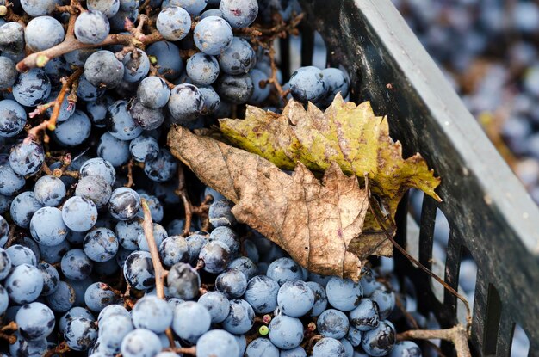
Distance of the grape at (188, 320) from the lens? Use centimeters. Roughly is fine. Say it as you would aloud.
thirty-three centimetres
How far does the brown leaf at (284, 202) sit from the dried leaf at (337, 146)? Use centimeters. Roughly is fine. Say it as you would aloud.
three centimetres
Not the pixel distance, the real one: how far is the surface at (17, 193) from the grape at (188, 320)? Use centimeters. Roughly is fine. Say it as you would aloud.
nine centimetres
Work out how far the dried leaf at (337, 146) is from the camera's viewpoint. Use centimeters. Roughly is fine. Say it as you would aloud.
thirty-eight centimetres
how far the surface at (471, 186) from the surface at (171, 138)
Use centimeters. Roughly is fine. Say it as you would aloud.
twelve centimetres
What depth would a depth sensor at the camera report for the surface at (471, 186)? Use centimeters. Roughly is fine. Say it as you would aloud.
thirty-four centimetres
